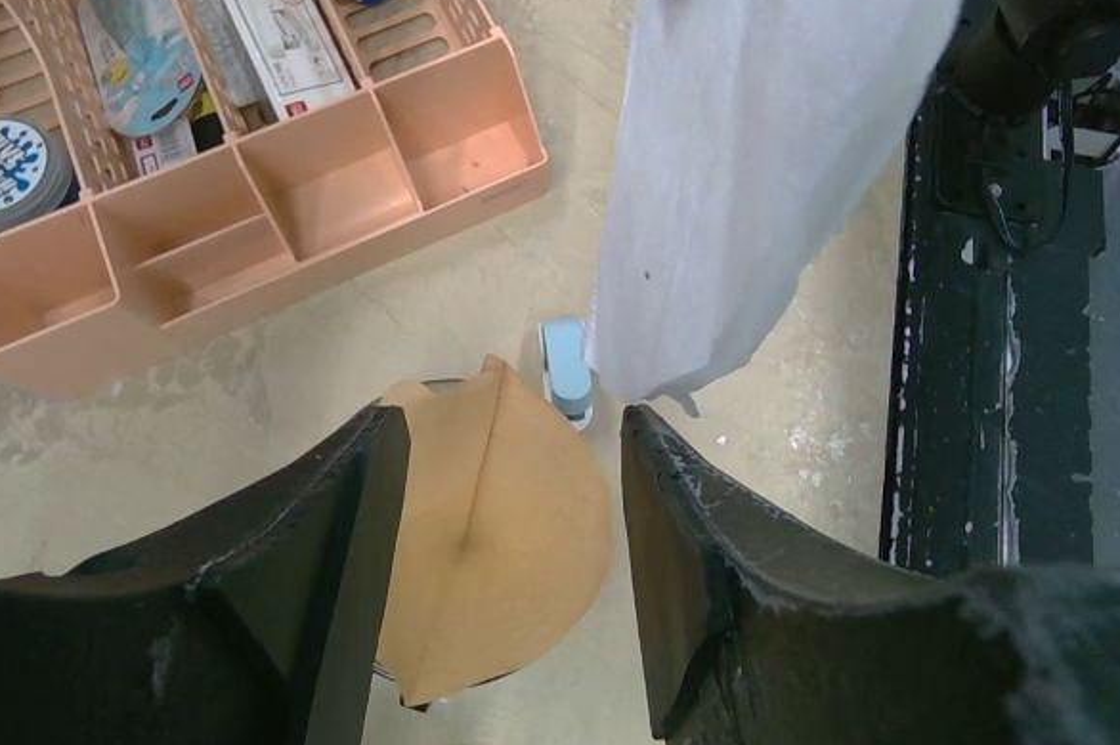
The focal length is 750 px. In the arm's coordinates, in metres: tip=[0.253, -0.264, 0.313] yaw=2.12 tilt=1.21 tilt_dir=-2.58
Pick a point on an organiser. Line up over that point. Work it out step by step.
Organiser: at (65, 302)
Where the gripper would land: (532, 505)
Error right in the picture ≈ -0.291 m
Error up in the picture ≈ 0.131 m
Picture right, in the arm's axes = (cos(yaw), sin(yaw)) = (cos(2.12), sin(2.12)) = (-0.522, 0.853)
Picture up, in the arm's axes = (-sin(yaw), cos(yaw)) = (-0.853, -0.522)
Move = error right × picture right + error up × picture up = -0.291 × (-0.522, 0.853) + 0.131 × (-0.853, -0.522) = (0.040, -0.317) m
Target = tip + move = (0.253, -0.264) + (0.040, -0.317) = (0.293, -0.581) m
Distance to move = √(0.040² + (-0.317)²) = 0.320 m
Already lined up (within 0.02 m)? 0.320 ≥ 0.02, so no
